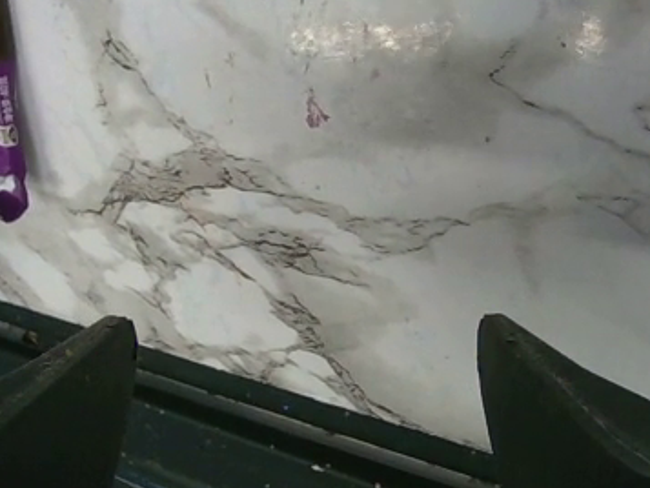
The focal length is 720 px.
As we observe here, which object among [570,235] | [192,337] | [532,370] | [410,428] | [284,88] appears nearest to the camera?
[532,370]

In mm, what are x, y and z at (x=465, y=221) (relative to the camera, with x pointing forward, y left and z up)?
(182, -36, 6)

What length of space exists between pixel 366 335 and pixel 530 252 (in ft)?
0.214

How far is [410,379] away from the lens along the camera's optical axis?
0.731 feet

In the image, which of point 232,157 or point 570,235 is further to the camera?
point 232,157

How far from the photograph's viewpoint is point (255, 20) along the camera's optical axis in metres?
0.183

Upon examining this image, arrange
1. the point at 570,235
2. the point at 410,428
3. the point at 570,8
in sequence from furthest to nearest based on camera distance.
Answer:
the point at 410,428 → the point at 570,235 → the point at 570,8

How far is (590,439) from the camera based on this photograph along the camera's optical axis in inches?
3.25

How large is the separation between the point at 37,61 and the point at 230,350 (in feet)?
0.395

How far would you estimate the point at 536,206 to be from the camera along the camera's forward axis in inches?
6.68

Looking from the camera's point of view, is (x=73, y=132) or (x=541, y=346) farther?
(x=73, y=132)

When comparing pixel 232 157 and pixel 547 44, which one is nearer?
pixel 547 44

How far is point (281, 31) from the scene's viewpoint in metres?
0.181

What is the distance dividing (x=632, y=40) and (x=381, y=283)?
0.097m

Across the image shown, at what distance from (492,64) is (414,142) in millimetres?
29

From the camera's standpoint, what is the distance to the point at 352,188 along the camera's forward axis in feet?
0.642

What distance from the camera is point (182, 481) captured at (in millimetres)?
344

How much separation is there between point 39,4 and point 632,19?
0.571 ft

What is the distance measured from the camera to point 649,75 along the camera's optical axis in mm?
141

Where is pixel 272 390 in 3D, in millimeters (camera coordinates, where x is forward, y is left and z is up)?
(266, 19, -54)

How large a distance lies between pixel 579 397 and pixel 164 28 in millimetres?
155

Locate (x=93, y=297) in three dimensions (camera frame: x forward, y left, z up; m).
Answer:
(0.295, 0.095, -0.022)

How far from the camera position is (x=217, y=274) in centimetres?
24.6
